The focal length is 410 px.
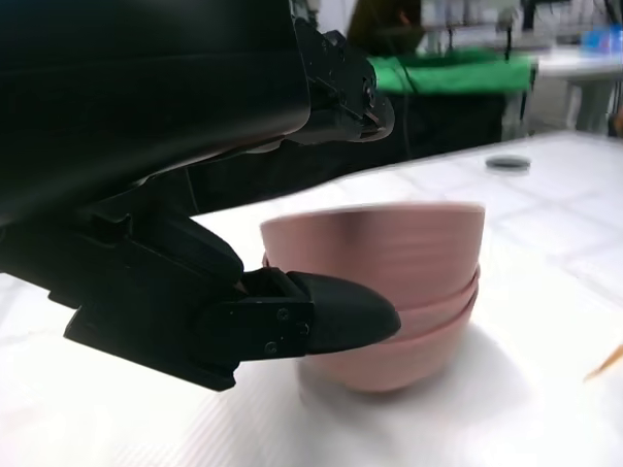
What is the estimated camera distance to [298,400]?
23.4cm

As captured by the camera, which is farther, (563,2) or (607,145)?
(563,2)

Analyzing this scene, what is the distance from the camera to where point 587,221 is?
1.304ft

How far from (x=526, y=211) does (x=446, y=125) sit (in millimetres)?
566

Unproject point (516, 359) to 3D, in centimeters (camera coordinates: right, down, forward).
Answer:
(12.5, 7.7, 24.6)

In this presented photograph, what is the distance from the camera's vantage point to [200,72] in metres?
0.068

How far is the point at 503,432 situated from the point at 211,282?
7.26 inches

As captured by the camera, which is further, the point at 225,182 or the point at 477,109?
the point at 477,109

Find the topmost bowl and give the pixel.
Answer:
(374, 244)

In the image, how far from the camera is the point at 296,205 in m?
0.503

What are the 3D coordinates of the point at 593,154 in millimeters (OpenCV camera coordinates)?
(412, -116, 583)

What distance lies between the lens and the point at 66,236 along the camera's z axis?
0.077 m

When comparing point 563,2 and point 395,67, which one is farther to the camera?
point 563,2

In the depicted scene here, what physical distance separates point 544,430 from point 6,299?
0.411 meters

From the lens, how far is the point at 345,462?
197 mm

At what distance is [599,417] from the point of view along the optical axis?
0.205 meters

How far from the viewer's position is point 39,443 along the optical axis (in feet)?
0.723

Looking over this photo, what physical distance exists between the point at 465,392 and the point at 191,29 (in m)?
0.228
